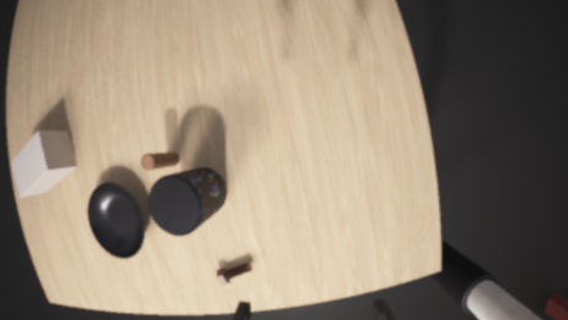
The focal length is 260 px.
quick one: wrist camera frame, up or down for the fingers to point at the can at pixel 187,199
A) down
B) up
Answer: B)
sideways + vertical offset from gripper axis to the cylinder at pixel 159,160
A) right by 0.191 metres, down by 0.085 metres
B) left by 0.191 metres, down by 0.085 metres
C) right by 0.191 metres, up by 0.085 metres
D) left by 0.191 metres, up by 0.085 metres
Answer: D)
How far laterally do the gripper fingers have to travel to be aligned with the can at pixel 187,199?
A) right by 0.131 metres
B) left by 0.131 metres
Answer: B)
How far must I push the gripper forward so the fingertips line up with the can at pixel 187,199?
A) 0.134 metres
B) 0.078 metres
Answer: A)
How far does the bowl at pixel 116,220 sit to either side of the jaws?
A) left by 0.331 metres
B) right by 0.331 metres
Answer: A)
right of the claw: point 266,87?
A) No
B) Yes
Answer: A)
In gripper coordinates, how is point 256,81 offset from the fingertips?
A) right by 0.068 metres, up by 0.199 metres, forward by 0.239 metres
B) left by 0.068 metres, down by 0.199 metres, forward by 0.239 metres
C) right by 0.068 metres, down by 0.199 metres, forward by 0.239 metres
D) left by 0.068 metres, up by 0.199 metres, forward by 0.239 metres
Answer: D)
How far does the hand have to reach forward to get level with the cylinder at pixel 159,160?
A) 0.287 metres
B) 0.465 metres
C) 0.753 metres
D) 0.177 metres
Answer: D)
